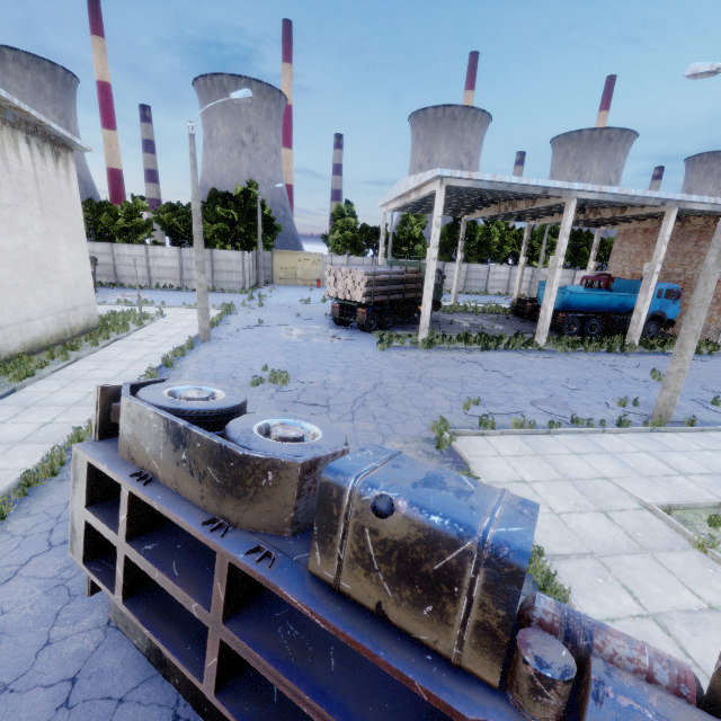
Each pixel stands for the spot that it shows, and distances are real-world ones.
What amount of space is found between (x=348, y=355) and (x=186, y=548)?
12746 millimetres

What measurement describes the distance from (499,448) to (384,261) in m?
37.4

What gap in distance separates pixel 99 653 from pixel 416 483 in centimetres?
445

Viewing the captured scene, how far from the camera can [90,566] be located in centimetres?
414

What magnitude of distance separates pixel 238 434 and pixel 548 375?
14.8 meters

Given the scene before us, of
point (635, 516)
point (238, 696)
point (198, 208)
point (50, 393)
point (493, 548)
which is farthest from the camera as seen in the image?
point (198, 208)

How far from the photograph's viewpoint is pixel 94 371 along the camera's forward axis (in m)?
12.4

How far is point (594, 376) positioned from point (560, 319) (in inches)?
358

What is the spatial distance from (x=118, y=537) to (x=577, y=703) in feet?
13.3

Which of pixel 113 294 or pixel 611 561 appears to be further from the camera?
pixel 113 294

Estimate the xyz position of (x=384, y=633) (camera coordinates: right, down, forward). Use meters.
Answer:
(0.16, 1.77, 2.34)

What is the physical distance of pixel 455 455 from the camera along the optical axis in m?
8.64

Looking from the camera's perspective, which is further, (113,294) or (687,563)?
(113,294)

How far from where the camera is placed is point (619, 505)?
7234 millimetres

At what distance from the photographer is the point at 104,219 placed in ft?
104

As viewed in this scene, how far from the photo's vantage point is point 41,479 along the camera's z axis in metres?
6.89

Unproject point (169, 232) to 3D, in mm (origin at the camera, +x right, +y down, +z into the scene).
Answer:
(-18489, -12381, 34906)

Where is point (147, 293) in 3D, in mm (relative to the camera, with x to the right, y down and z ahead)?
(-17673, -5549, 29844)

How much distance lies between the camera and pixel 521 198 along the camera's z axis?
22.1 m

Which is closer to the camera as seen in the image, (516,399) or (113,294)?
(516,399)

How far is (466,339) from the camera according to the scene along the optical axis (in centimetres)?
1920

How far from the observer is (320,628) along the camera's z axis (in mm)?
3021

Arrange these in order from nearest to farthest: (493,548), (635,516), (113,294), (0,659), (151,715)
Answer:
(493,548) < (151,715) < (0,659) < (635,516) < (113,294)
